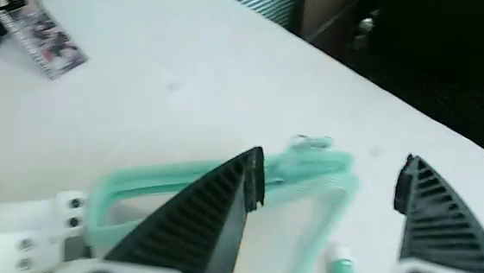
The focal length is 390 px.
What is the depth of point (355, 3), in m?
1.476
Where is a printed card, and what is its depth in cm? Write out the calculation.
Location: (47, 41)
Endpoints: (16, 8), (70, 69)
Apparent span = sqrt((70 - 16)**2 + (69 - 8)**2) = 81 px
Real span ~ 9.7 cm
Depth = focal length * real span / apparent span = 390 * 9.7 / 81 = 46.7 cm
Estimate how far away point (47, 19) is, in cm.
46.8
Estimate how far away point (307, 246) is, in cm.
36.1
